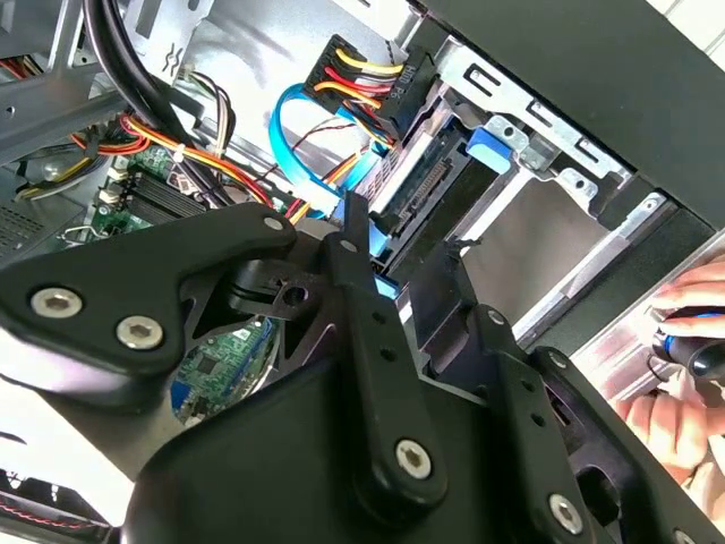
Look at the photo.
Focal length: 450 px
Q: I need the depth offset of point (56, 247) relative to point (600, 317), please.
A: 140 mm
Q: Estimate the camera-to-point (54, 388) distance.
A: 62 mm
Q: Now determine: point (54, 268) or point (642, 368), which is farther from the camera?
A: Point (642, 368)
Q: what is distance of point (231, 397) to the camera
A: 398 mm
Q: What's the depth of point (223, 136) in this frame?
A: 259 mm
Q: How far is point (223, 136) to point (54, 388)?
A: 221 mm
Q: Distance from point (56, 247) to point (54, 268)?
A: 307 mm
